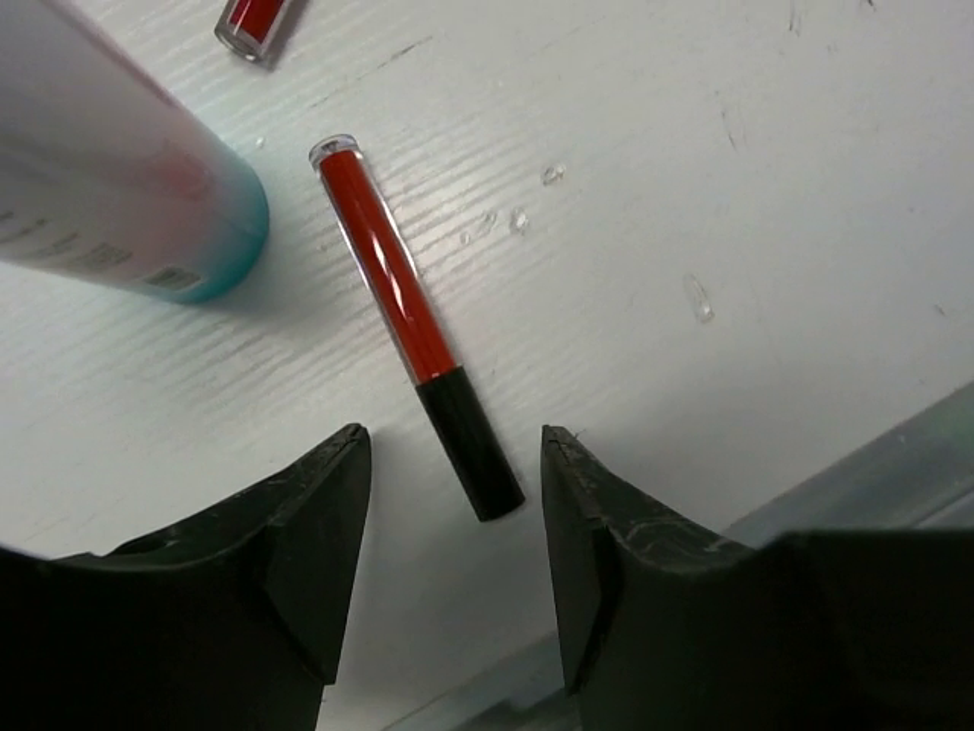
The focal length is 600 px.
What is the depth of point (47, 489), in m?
0.159
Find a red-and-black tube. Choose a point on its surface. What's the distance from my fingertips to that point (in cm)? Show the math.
Where the fingertips would meet: pixel (454, 438), depth ≈ 14.9 cm
Red-and-black tube: pixel (408, 319), depth ≈ 15.5 cm
Forward = object depth − fingertip depth = 15.5 − 14.9 = 0.6 cm
Right of the fingertips ≈ -1.2 cm
Down from the fingertips ≈ -3.0 cm
Total distance = √(forward² + right² + down²) = √(0.6² + (-1.2)² + (-3.0)²) = 3.3 cm
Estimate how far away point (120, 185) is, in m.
0.097
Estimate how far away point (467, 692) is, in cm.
16.0
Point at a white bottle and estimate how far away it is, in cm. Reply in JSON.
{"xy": [107, 174], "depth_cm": 9.3}
